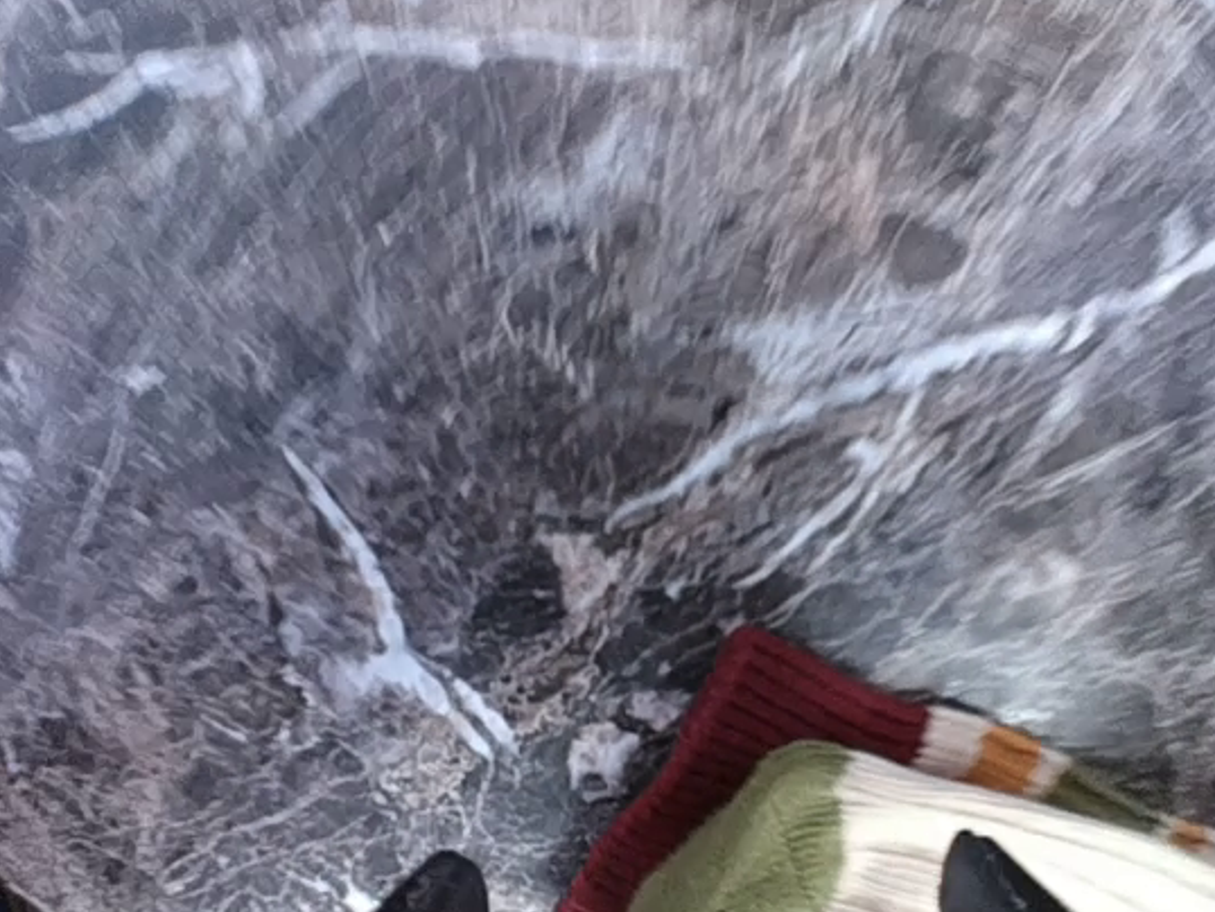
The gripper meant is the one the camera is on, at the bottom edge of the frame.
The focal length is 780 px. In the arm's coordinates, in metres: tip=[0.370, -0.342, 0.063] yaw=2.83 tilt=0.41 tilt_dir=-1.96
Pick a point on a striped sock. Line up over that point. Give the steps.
Striped sock: at (768, 698)
Going straight down, the gripper lands at: (702, 764)
Offset right in the picture ~ 0.012 m
Offset up in the picture ~ 0.012 m
Picture right, in the arm's axes = (cos(yaw), sin(yaw)) = (cos(2.83), sin(2.83)) = (-0.952, 0.307)
Picture up, in the arm's axes = (-sin(yaw), cos(yaw)) = (-0.307, -0.952)
Move = offset right * picture right + offset up * picture up = 0.012 * (-0.952, 0.307) + 0.012 * (-0.307, -0.952) = (-0.015, -0.008) m
Goal = tip + move = (0.370, -0.342) + (-0.015, -0.008) = (0.355, -0.350) m
Length of the move = sqrt((-0.015)**2 + (-0.008)**2) = 0.017 m
Lined up before the move (within 0.02 m)? 0.017 < 0.02, so yes
